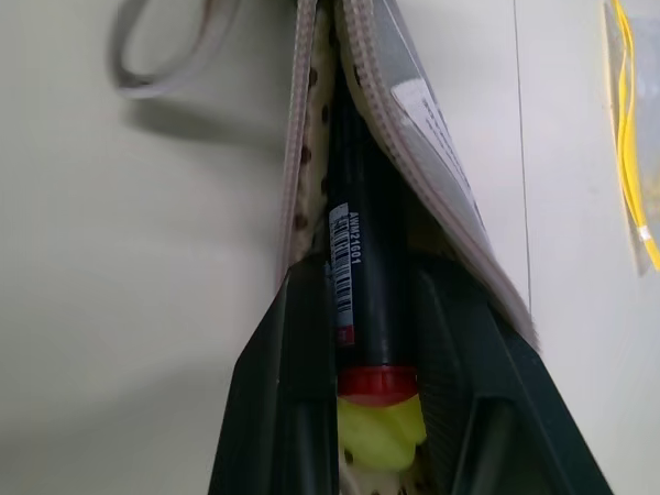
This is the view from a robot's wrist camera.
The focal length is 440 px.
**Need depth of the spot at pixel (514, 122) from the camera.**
10.9 inches

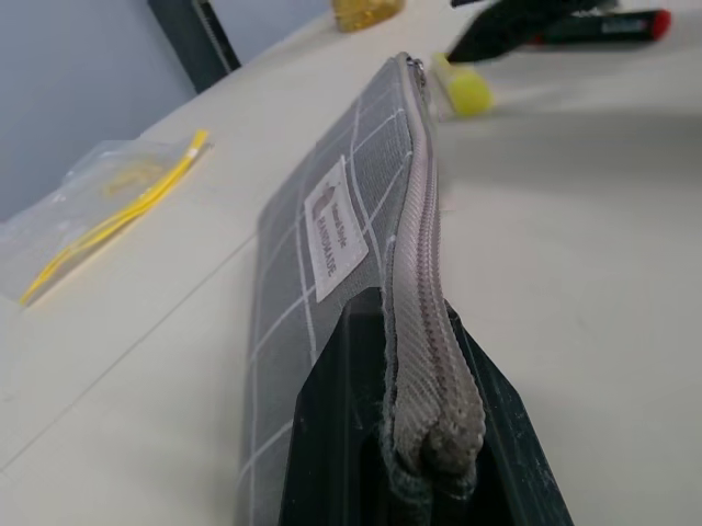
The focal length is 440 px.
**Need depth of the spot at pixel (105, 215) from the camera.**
15.7 inches

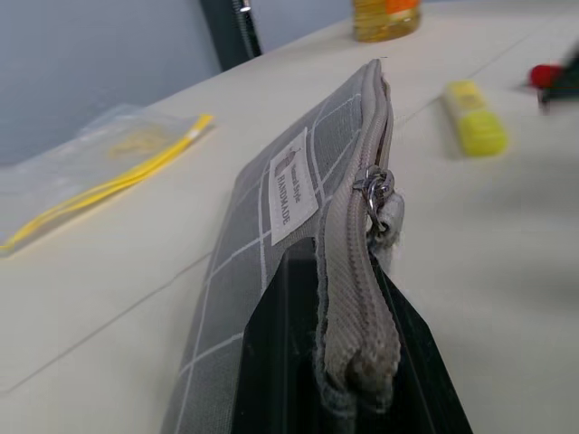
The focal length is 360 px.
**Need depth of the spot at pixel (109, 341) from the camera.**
7.5 inches

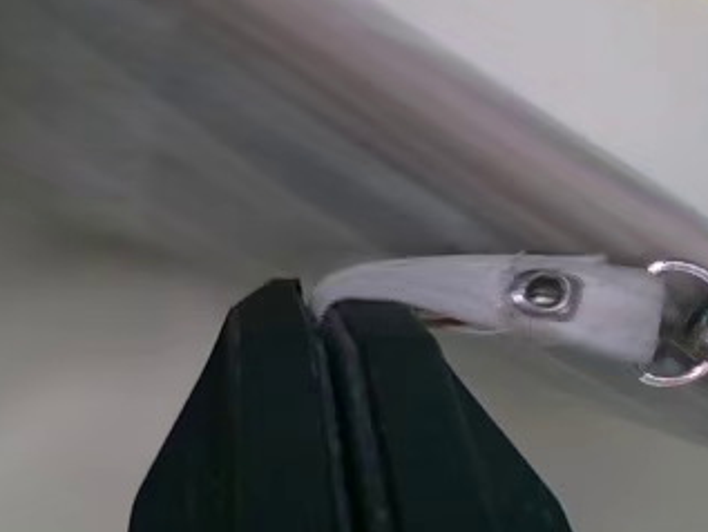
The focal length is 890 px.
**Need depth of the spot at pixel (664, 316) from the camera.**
3.5 inches

